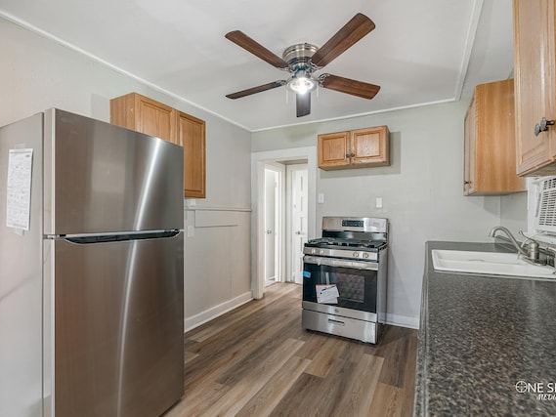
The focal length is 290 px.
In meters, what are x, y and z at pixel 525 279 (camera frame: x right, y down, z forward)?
(1.07, 0.31, 1.22)

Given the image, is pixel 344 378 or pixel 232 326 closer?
pixel 344 378

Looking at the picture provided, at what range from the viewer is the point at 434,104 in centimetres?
293

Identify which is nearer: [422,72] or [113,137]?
[113,137]

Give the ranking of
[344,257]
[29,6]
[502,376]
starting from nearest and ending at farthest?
[502,376] < [29,6] < [344,257]

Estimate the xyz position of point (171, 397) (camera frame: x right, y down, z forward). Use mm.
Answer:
(-649, 1157, 1749)

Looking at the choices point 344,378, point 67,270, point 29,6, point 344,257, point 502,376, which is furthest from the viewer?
point 344,257

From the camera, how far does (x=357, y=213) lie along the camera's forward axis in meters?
3.31

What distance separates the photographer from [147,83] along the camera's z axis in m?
2.53

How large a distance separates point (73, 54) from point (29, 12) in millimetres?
355

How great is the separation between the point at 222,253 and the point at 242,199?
78 centimetres

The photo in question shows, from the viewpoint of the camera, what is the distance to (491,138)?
202 cm

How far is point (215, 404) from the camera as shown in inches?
72.0

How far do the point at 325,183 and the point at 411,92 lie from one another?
1327 millimetres

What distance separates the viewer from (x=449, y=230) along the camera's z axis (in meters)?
2.86

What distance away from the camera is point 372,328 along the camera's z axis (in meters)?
2.62

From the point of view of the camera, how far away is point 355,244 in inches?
111

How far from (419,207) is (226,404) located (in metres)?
2.52

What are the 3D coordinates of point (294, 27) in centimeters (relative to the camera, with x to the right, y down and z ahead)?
(10, -111, 175)

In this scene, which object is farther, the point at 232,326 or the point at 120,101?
the point at 232,326

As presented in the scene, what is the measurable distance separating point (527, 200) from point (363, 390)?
1738 millimetres

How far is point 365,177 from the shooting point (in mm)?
3284

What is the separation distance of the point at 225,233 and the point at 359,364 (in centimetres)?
201
